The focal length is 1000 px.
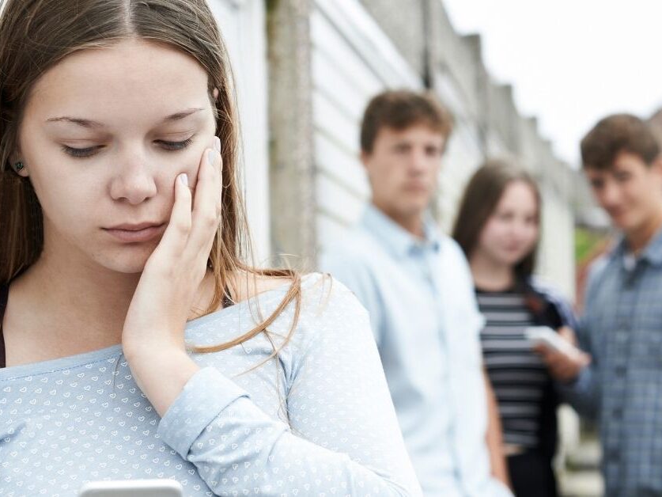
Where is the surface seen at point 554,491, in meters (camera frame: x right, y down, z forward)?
(0.95, 1.03, 4.23)

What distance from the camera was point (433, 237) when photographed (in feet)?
11.5

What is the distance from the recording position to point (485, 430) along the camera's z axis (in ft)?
11.6

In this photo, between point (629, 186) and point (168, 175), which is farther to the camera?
point (629, 186)

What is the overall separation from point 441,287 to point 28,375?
217 centimetres

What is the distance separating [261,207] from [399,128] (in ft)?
1.86

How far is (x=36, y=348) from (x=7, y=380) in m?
0.07

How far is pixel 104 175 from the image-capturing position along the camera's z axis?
1.35m

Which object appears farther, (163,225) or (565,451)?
(565,451)

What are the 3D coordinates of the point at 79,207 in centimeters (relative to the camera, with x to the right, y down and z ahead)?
(-35, -6, 137)

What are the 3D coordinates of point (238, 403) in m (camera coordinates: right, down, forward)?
(-0.12, 0.20, 1.28)

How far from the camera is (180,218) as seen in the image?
4.55 feet

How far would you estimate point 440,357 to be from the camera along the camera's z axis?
3286 mm

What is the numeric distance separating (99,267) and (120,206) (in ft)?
0.59

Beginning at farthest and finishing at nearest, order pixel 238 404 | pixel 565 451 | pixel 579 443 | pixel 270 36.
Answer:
pixel 579 443 → pixel 565 451 → pixel 270 36 → pixel 238 404

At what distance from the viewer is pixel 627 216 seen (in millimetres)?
4209

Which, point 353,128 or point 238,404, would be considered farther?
point 353,128

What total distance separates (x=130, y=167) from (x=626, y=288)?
10.7 ft

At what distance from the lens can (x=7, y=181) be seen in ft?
5.00

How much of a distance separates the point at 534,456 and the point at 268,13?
2.09m

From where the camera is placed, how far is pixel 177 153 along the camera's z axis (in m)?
1.40

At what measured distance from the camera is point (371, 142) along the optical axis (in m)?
3.59

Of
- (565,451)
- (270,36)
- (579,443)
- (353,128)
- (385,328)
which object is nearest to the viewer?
(385,328)
